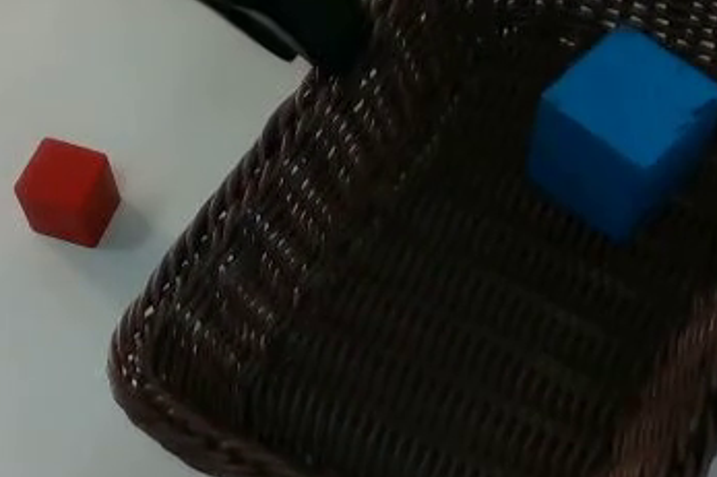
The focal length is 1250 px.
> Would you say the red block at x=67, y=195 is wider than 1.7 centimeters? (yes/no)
Yes
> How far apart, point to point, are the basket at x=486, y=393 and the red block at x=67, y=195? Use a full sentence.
The segment joining the basket at x=486, y=393 and the red block at x=67, y=195 has a length of 18.2 centimeters.
